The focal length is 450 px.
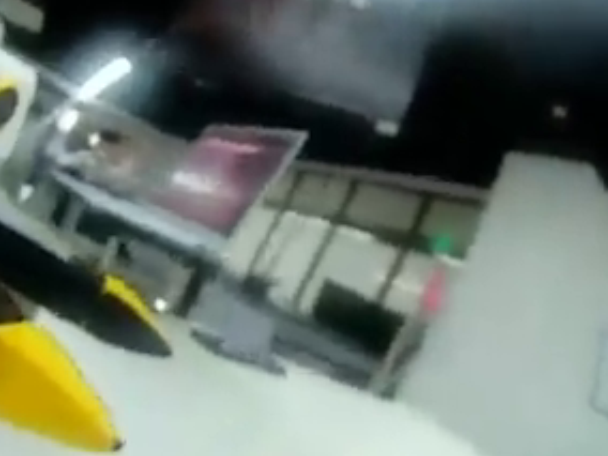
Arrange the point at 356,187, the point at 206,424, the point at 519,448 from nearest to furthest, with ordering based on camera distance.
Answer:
the point at 206,424 < the point at 519,448 < the point at 356,187

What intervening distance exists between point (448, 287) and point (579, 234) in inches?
46.29

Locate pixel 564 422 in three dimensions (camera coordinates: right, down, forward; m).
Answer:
(1.867, 1.222, 2.551)

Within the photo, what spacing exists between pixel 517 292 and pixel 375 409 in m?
2.695

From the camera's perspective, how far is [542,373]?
2.807 meters

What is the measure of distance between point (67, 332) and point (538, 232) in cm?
357.8

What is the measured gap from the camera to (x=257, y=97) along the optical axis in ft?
2.706

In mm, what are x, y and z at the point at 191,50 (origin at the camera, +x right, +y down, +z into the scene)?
(-223, -387, 897)

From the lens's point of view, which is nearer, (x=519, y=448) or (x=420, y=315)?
(x=519, y=448)

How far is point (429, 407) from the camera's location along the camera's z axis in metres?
3.093

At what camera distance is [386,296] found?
423.7 centimetres

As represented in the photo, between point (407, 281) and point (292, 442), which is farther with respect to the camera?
point (407, 281)

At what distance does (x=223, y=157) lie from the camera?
877 mm

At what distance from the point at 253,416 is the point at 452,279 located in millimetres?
3256

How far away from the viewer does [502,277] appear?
3266 mm

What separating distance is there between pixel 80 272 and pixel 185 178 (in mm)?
769

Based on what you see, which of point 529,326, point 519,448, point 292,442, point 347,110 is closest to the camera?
point 292,442

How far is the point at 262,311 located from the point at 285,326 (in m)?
0.168

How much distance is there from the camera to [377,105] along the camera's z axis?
2.368ft

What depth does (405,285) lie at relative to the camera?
4177 millimetres

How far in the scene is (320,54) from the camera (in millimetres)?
784

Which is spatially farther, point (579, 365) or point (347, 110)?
point (579, 365)

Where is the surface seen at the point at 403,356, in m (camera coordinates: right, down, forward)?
(0.771, 0.936, 3.263)
